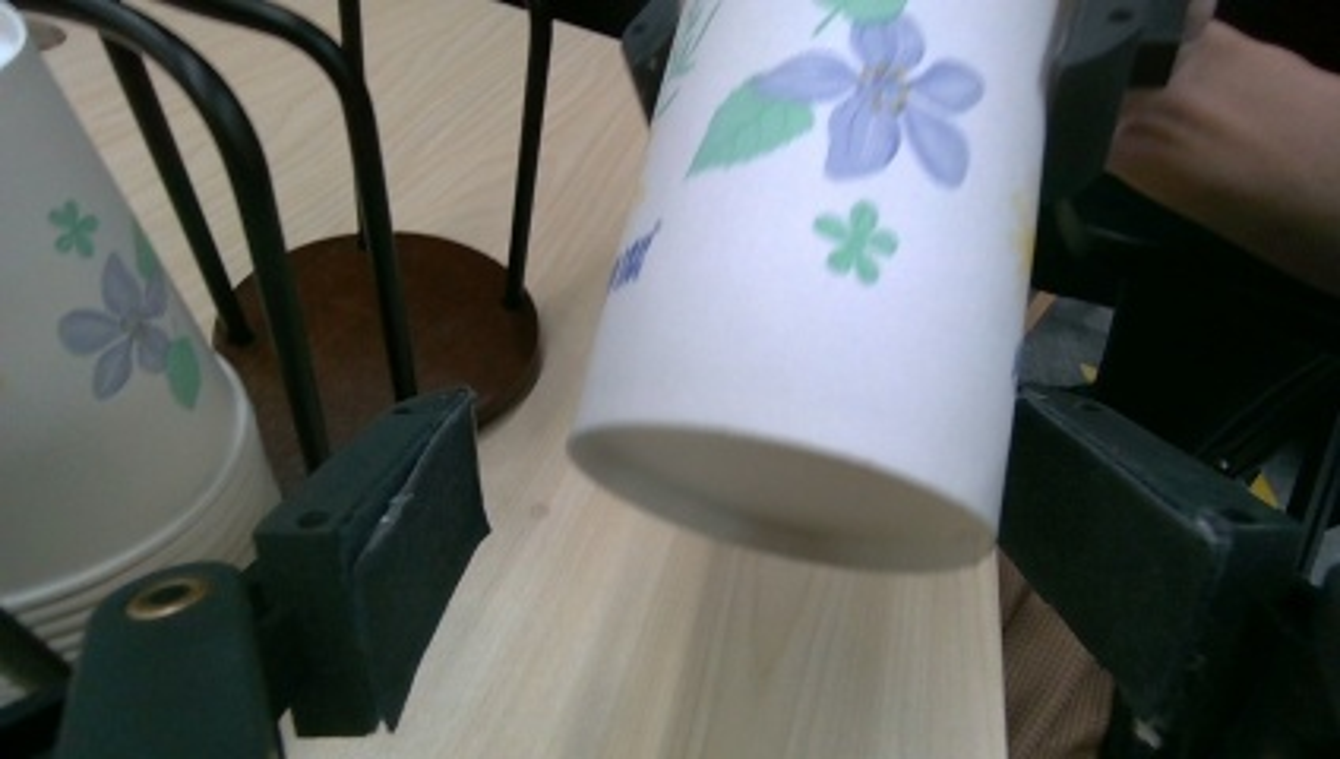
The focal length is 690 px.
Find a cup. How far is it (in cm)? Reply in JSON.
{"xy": [797, 403], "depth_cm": 6.7}
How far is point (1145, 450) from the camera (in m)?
0.074
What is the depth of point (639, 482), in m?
0.089
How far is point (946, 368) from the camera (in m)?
0.070
